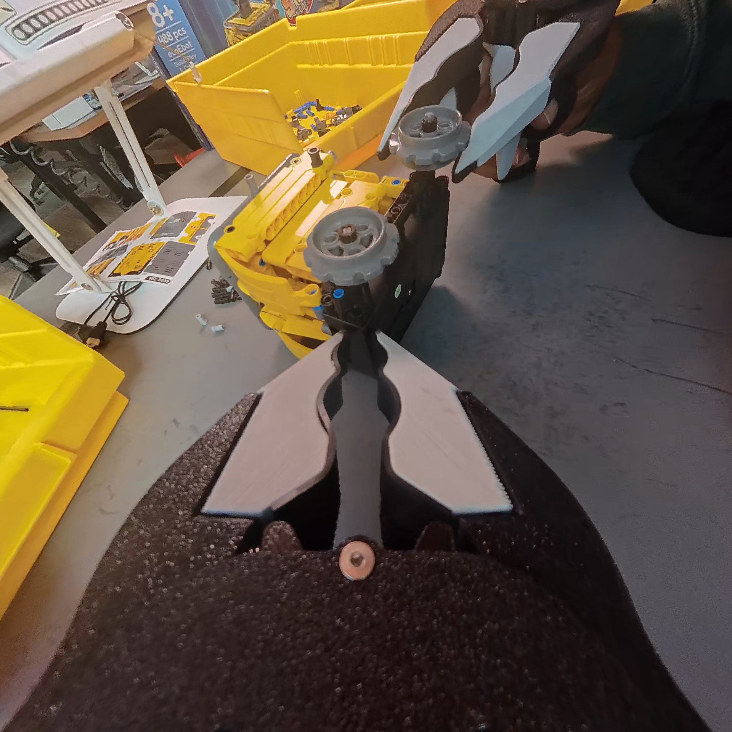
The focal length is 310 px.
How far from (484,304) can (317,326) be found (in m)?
0.120

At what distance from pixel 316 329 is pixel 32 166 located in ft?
6.501

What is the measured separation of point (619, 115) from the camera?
25.1 cm

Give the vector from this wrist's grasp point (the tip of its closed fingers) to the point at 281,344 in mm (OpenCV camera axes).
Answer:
(-67, -2, 91)

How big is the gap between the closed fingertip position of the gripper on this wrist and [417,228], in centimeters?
6.4

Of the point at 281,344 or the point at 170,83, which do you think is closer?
the point at 281,344

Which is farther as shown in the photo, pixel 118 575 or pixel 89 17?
pixel 89 17

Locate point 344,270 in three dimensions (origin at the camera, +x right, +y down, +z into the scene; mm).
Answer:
(-8, -37, 118)

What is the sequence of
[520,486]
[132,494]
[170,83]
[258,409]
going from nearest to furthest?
1. [520,486]
2. [258,409]
3. [132,494]
4. [170,83]

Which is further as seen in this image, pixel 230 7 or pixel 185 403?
pixel 230 7

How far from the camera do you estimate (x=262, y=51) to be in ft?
1.516

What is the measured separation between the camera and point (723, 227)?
7.69 inches

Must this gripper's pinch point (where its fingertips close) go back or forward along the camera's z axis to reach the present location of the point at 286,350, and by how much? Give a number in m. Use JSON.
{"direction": "forward", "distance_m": 0.086}

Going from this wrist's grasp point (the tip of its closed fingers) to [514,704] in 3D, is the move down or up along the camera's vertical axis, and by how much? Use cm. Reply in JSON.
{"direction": "down", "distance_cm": 5.7}

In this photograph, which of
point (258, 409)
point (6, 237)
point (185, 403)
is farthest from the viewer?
point (6, 237)

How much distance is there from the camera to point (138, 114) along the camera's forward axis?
1.775m

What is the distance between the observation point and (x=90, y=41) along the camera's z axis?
24.3cm

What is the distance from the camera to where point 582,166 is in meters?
0.272

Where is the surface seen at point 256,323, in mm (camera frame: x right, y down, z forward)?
(-94, -37, 264)

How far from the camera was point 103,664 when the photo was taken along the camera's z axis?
1.67 inches

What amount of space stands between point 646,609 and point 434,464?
0.124 m

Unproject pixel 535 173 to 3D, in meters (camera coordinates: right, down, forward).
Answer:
(0.157, -0.179, 0.285)

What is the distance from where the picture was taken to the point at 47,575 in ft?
0.605

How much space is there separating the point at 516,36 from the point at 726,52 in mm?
159

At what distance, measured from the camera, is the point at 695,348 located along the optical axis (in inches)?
6.56

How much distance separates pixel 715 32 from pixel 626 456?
0.301 m

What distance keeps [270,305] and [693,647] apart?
0.222 m
